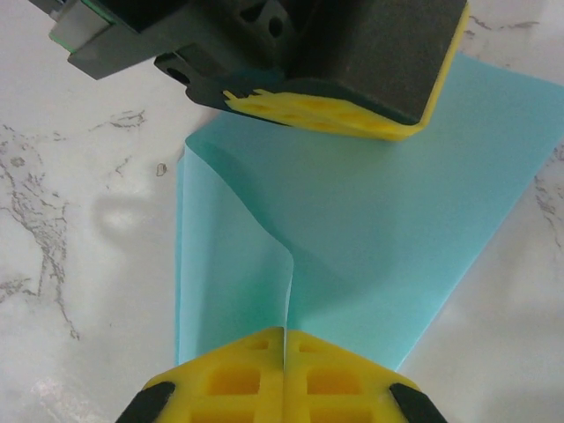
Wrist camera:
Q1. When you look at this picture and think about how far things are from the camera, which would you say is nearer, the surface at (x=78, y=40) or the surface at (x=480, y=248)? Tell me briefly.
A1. Looks like the surface at (x=78, y=40).

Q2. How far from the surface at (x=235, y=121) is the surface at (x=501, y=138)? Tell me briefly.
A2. About 9.2cm.

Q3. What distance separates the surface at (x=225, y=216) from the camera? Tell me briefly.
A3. Roughly 11.5cm.

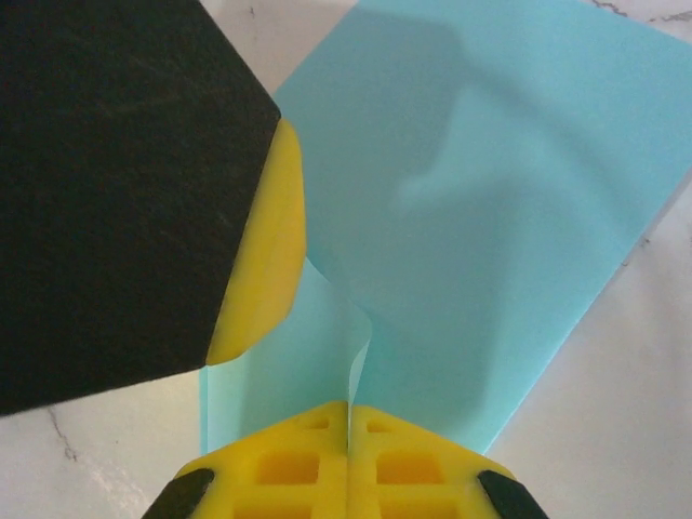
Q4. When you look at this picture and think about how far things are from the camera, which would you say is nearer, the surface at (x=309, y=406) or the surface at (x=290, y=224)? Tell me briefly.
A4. Looks like the surface at (x=290, y=224).

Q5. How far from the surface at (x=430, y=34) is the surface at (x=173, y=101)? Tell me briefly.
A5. About 9.6cm.

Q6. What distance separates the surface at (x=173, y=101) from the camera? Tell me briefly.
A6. Roughly 4.8cm.

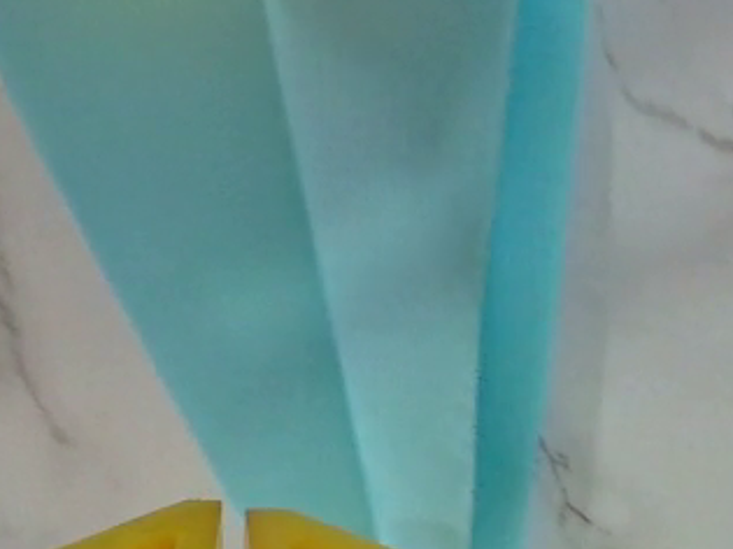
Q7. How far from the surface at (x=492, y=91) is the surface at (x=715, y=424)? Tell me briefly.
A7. About 4.2cm.

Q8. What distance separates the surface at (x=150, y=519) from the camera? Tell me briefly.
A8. Roughly 8.5cm.

